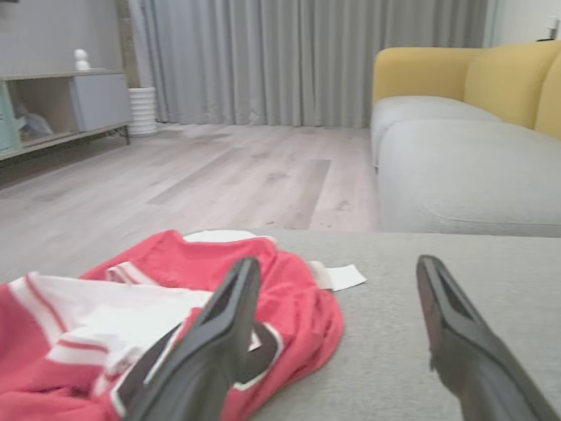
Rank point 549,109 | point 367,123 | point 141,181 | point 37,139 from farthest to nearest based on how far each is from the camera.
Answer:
point 367,123 → point 37,139 → point 141,181 → point 549,109

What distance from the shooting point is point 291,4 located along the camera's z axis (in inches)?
140.29

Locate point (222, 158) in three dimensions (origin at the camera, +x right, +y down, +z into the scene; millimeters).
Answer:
(-351, -323, 2582)

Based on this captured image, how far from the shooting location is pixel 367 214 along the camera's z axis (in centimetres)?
157.5

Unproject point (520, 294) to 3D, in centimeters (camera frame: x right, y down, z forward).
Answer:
(20.3, 7.1, 30.5)

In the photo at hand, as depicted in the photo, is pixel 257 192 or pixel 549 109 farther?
pixel 257 192

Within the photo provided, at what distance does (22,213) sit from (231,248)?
68.27 inches

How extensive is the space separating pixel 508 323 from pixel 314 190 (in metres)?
1.650

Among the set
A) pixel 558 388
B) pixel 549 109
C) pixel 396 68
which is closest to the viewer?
pixel 558 388

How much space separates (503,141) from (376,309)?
3.244 feet

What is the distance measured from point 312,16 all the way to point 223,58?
890 mm

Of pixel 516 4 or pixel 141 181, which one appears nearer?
pixel 141 181

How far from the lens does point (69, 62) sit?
2.955 m

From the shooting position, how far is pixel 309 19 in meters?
3.576

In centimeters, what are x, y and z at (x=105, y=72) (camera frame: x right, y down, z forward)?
(-109.6, -87.2, 271.8)

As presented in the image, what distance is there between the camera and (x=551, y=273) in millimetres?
337

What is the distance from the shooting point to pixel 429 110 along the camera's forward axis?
1852 millimetres

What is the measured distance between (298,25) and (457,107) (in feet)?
6.818

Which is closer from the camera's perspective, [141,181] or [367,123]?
[141,181]

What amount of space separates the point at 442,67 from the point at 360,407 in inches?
112.88

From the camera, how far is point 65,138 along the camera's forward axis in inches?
96.34

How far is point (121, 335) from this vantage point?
0.235 meters

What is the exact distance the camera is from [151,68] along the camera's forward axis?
3975 millimetres
